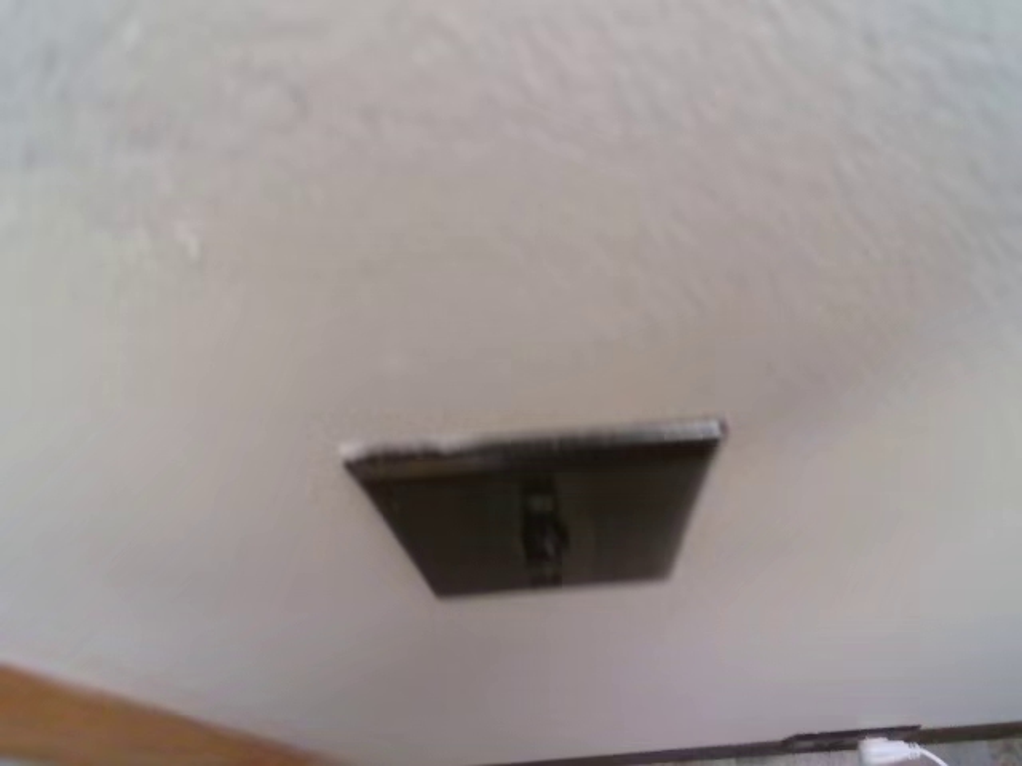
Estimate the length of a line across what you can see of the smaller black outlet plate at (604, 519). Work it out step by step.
Actual size ≈ 7.0 cm
Opposite edges: (387, 522), (696, 498)
Apparent size = √((696 − 387)² + (522 − 498)²) = 310 px
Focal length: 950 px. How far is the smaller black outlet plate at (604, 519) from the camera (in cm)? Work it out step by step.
Depth = focal length × actual size / apparent size = 950 × 7.0 / 310 = 21.5 cm
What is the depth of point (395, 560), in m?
0.25
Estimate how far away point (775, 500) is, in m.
0.22
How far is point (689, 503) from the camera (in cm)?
21.9
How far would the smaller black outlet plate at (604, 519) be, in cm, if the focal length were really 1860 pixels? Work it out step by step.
Depth = focal length × actual size / apparent size = 1860 × 7.0 / 310 = 42.0 cm
